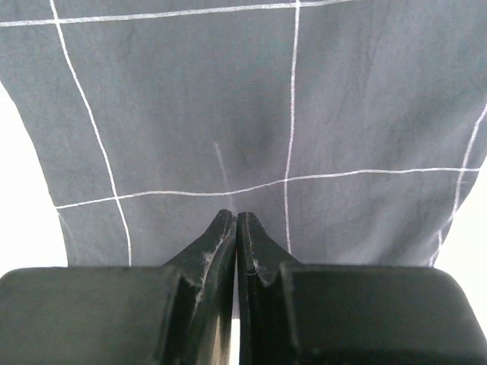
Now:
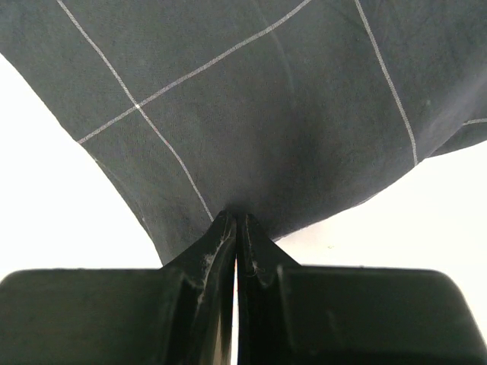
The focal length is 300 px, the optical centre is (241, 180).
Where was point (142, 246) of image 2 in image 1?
hidden
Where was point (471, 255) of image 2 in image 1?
hidden
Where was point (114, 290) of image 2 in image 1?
on the gripper
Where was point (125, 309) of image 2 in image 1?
on the gripper
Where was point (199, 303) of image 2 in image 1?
on the gripper
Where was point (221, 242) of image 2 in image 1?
on the gripper
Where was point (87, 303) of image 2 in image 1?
on the gripper
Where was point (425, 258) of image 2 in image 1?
hidden
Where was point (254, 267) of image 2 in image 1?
on the gripper
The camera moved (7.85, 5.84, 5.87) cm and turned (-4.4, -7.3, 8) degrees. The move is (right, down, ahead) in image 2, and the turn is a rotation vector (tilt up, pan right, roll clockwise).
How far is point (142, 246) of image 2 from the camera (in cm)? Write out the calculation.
In image 1: hidden, so can't triangulate
Estimated depth ≈ 19.3 cm
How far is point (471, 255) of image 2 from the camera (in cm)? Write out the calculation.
In image 1: hidden, so can't triangulate
Estimated depth ≈ 19.5 cm
